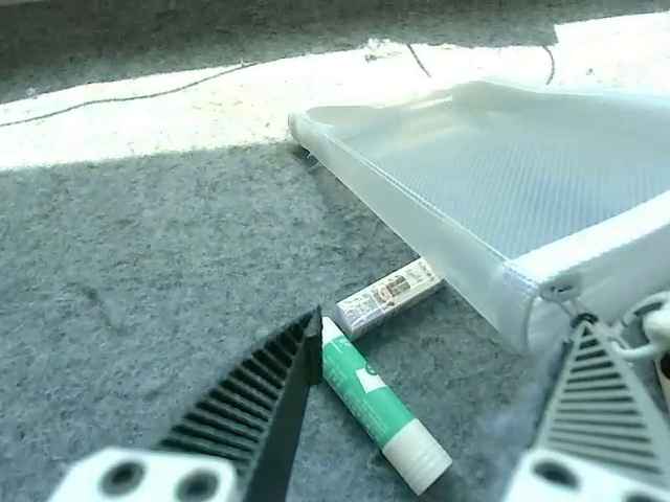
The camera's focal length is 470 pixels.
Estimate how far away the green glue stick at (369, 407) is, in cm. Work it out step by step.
Actual span ~ 1.9 cm
Opposite edges: (356, 418), (391, 389)
Apparent span = sqrt((391 - 356)**2 + (418 - 389)**2) = 45 px
Distance from the camera = focal length * actual span / apparent span = 470 * 1.9 / 45 = 19.8 cm
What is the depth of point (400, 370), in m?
0.219
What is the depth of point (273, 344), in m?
0.116
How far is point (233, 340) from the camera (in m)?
0.228
